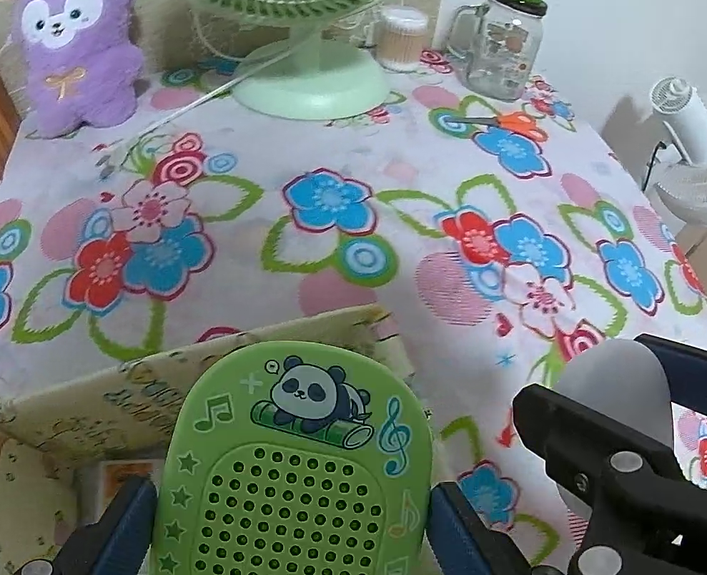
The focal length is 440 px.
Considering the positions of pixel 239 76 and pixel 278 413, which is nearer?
pixel 278 413

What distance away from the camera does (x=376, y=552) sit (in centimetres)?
10.1

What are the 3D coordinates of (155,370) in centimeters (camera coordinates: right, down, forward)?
(-8.0, 3.2, 16.3)

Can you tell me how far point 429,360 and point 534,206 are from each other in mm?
205

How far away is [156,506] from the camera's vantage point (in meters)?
0.098

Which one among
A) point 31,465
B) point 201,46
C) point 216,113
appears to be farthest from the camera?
point 201,46

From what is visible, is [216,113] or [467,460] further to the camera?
[216,113]

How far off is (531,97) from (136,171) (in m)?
0.491

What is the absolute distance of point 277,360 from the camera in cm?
11.9

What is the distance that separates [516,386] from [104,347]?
28.5 centimetres

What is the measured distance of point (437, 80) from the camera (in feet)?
1.653

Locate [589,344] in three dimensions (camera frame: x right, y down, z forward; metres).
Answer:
(0.189, 0.036, 0.312)

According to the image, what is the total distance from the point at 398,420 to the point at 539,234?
0.308 m

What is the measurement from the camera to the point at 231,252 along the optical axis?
317mm

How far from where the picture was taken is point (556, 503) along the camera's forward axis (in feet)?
0.787

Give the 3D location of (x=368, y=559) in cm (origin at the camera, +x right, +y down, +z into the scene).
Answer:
(0.6, 7.1, 10.1)

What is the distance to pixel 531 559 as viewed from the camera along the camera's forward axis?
8.59 inches

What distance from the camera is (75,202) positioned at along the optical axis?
33.7cm

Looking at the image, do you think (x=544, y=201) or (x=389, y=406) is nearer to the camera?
(x=389, y=406)

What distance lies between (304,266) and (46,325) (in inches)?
7.89

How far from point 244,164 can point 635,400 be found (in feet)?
1.156

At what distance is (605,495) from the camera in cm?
6.7

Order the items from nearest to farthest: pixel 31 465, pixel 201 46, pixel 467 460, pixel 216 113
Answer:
pixel 31 465, pixel 467 460, pixel 216 113, pixel 201 46
